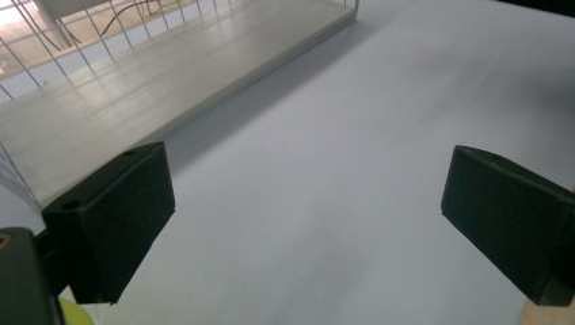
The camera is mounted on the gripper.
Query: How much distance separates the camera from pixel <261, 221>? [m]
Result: 0.203 metres
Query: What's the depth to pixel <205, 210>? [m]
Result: 0.210 metres
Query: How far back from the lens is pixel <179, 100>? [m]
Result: 0.269 metres
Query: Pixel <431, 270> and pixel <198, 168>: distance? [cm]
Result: 17.9 centimetres
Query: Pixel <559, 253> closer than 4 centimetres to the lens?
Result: No
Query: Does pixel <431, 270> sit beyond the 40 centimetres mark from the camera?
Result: No
